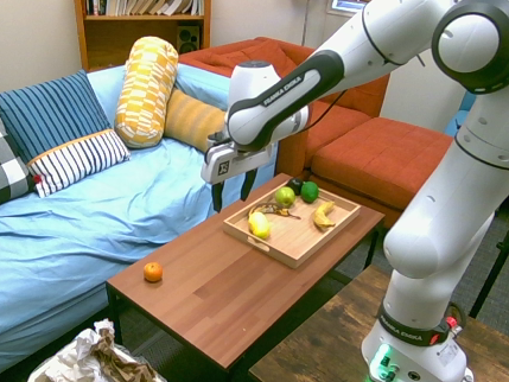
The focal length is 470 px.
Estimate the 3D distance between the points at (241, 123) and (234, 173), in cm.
21.8
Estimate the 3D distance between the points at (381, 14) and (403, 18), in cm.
3.4
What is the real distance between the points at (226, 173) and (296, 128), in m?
0.19
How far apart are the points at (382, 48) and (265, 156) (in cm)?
43.5
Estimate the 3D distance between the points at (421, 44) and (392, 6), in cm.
7.4
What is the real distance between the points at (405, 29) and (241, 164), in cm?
46.4
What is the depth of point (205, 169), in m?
1.03
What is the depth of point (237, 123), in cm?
87.8
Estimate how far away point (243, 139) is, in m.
0.88
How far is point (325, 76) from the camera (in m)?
0.76
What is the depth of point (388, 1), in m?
0.69
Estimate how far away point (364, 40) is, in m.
0.73
